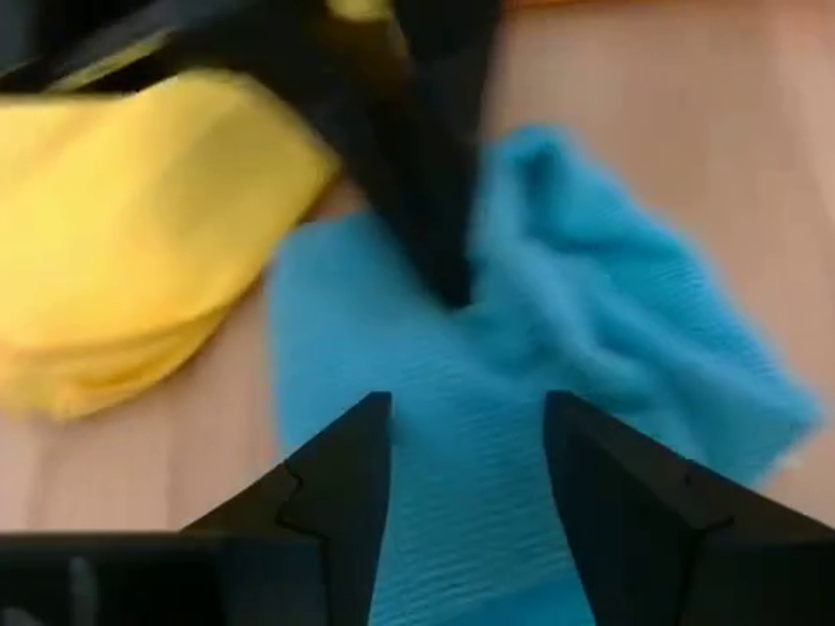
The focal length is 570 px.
hey, in this photo is the yellow towel at [82, 219] on the left or right side of the blue towel at [599, 319]?
(1) right
(2) left
Answer: 2
Hey, in this wrist-cam shot, is the blue towel at [599, 319] down or up from the yellow towel at [82, 219]?
(1) up
(2) down
Answer: 2
Is advancing the gripper 40 millimeters too little to take its fingertips up to the blue towel at [599, 319]?
(1) No
(2) Yes
Answer: 1
Picture the gripper moving 200 millimeters forward the way it points: would its fingertips end up past the yellow towel at [82, 219]?
(1) No
(2) Yes
Answer: 2
